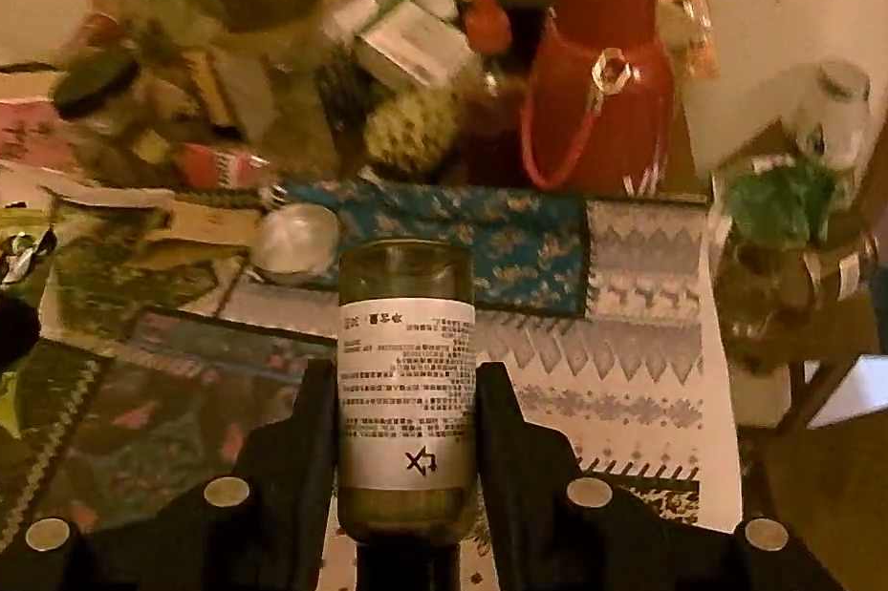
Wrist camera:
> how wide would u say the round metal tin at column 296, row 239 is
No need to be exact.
Roughly 65 mm.
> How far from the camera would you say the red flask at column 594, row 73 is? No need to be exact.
Roughly 327 mm.
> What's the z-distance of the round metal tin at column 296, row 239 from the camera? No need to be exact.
Roughly 434 mm.
